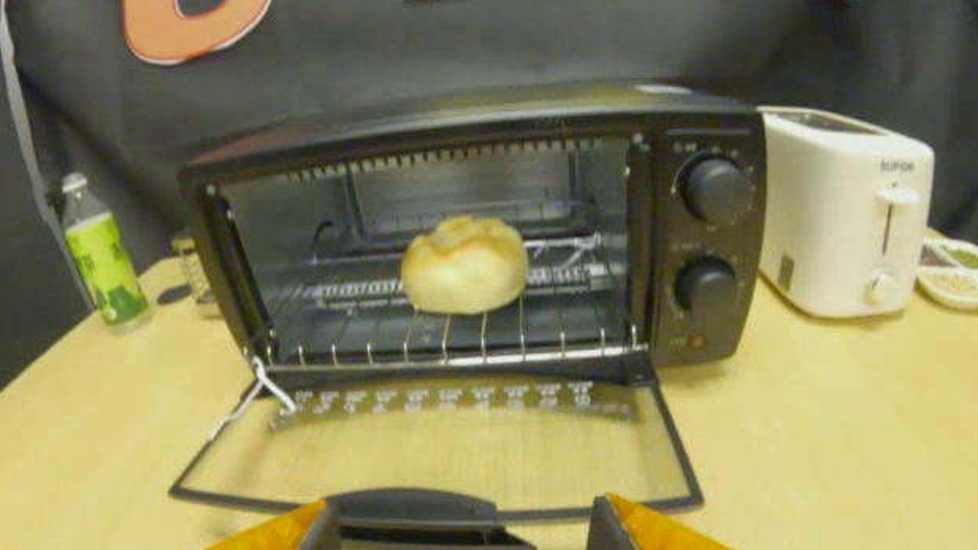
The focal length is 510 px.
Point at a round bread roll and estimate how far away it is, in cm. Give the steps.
Position in the image: (463, 271)
Endpoints: (401, 265), (528, 265)
Span in pixels = 528 − 401 = 127 px
Physical span ≈ 7.6 cm
Depth = focal length × physical span ÷ span in pixels = 510 × 7.6 ÷ 127 = 30.5 cm
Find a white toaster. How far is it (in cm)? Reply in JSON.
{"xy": [851, 171], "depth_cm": 27.5}
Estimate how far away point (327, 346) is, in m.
0.349
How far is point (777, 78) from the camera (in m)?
0.571
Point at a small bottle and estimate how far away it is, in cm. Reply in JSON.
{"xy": [83, 216], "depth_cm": 41.0}
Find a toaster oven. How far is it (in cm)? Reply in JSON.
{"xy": [668, 267], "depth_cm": 26.7}
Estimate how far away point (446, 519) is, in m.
0.203
